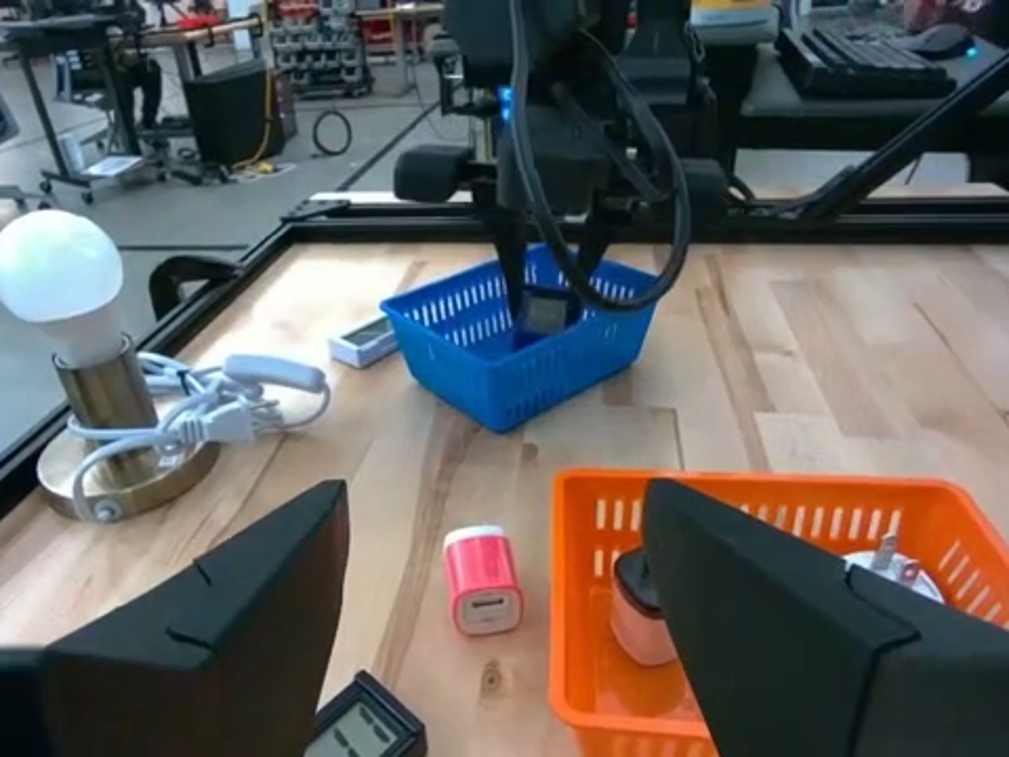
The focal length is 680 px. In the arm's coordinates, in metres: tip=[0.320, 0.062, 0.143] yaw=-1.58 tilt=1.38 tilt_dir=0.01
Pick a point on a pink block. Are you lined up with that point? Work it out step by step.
Pink block: at (484, 583)
Going straight down, the gripper lands: below the image
Error right in the image ≈ -0.004 m
Error up in the image ≈ 0.107 m
Image right, in the arm's axes = (cos(yaw), sin(yaw)) = (cos(-1.58), sin(-1.58)) = (-0.009, -1.000)
Image up, in the arm's axes = (-sin(yaw), cos(yaw)) = (1.000, -0.009)
Move = error right × image right + error up × image up = -0.004 × (-0.009, -1.000) + 0.107 × (1.000, -0.009) = (0.107, 0.003) m
Target = tip + move = (0.320, 0.062) + (0.107, 0.003) = (0.427, 0.065) m
Distance to move = √(0.107² + 0.003²) = 0.107 m
Lined up (within 0.02 m)? 0.107 ≥ 0.02, so no
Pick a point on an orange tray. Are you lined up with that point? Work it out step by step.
Orange tray: at (795, 490)
Going straight down, the gripper lands: below the image
Error right in the image ≈ 0.117 m
Error up in the image ≈ 0.118 m
Image right, in the arm's axes = (cos(yaw), sin(yaw)) = (cos(-1.58), sin(-1.58)) = (-0.009, -1.000)
Image up, in the arm's axes = (-sin(yaw), cos(yaw)) = (1.000, -0.009)
Move = error right × image right + error up × image up = 0.117 × (-0.009, -1.000) + 0.118 × (1.000, -0.009) = (0.117, -0.118) m
Target = tip + move = (0.320, 0.062) + (0.117, -0.118) = (0.437, -0.056) m
Distance to move = √(0.117² + (-0.118)²) = 0.166 m
Lined up (within 0.02 m)? 0.166 ≥ 0.02, so no
